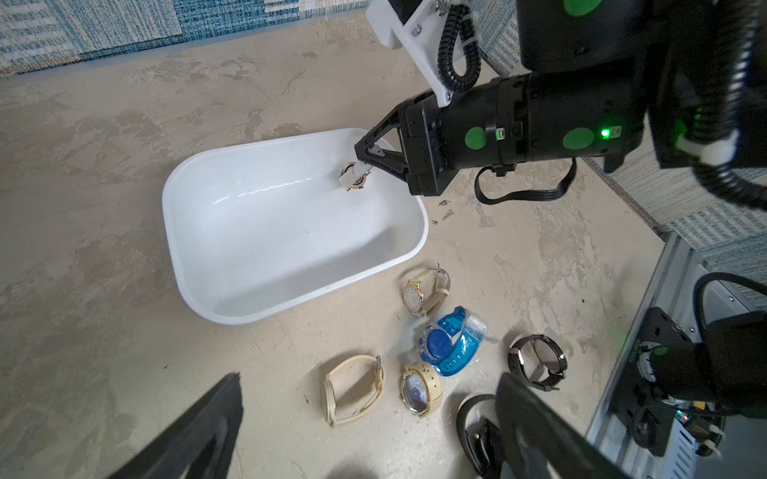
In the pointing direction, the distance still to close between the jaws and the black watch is 0.163 meters.
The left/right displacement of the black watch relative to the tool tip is 0.227 meters right.
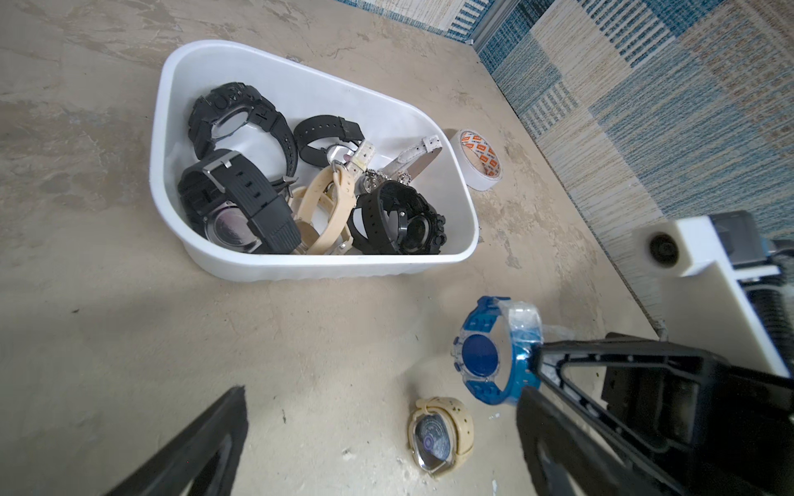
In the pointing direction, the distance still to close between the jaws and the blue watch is 0.071 meters.
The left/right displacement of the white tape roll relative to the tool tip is 0.136 meters right.
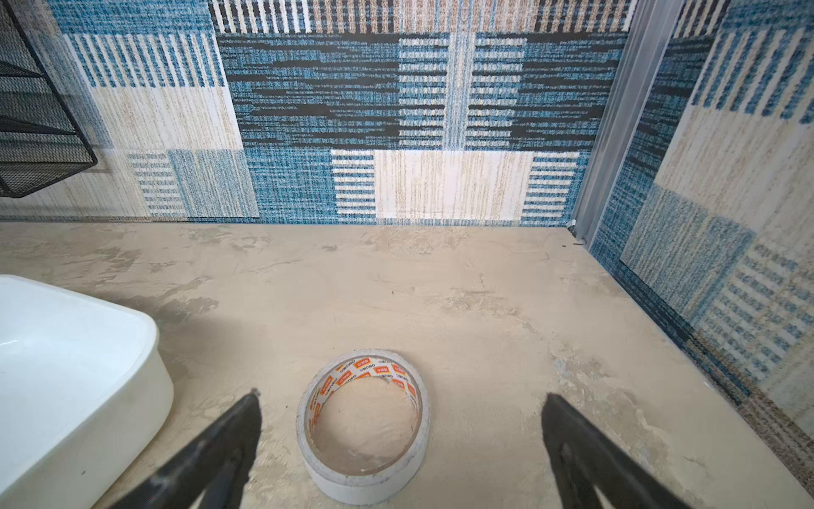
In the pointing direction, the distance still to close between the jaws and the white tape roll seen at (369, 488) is 0.031 meters.
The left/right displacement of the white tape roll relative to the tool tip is 0.021 meters left.
